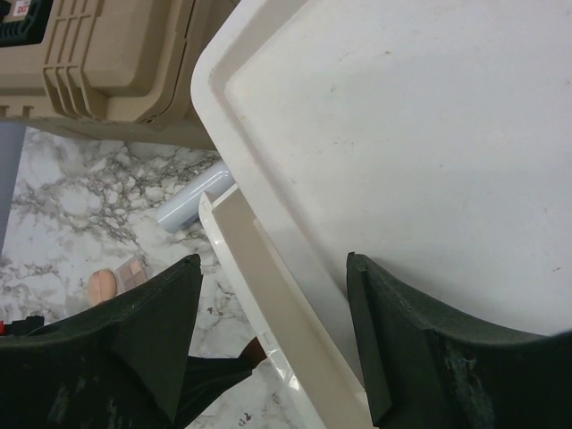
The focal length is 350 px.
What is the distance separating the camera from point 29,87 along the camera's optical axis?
0.35 m

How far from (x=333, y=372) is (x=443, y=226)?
0.576 ft

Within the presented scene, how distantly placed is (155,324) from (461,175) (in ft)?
0.40

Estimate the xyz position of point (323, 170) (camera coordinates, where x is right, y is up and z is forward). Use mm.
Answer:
(17, 22, 165)

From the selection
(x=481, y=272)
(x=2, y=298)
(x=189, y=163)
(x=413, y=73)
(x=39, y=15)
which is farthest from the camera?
(x=2, y=298)

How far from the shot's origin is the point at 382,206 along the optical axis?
0.15 m

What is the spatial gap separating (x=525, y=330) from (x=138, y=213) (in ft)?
1.74

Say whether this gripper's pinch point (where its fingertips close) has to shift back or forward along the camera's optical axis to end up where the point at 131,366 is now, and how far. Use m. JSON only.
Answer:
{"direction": "back", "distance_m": 0.065}

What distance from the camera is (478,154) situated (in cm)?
13.7

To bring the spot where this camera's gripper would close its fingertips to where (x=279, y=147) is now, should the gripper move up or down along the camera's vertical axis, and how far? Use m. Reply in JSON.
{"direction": "up", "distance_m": 0.055}

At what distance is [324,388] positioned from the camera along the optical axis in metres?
0.25

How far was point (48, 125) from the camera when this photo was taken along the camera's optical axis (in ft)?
1.75

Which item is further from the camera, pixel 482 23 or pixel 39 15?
pixel 39 15

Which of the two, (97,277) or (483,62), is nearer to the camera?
(483,62)

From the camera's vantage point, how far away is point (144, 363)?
0.298 ft

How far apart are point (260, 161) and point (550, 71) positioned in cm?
12.4

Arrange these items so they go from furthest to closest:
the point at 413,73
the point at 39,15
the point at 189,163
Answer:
1. the point at 189,163
2. the point at 39,15
3. the point at 413,73

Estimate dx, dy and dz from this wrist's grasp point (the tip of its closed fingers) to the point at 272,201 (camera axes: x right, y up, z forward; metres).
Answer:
(-0.002, 0.027, 0.015)

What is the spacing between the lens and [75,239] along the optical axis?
598mm

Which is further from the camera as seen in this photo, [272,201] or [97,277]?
[97,277]

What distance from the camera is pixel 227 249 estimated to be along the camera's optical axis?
28.3 centimetres

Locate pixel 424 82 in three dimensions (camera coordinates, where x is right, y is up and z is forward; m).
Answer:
(0.059, 0.058, 0.150)

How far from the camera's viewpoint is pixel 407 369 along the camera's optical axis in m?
0.08

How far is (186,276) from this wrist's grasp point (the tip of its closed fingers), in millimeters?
38

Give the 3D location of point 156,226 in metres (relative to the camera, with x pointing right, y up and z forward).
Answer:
(-0.198, -0.014, 0.525)

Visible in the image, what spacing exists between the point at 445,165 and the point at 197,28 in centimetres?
28.0
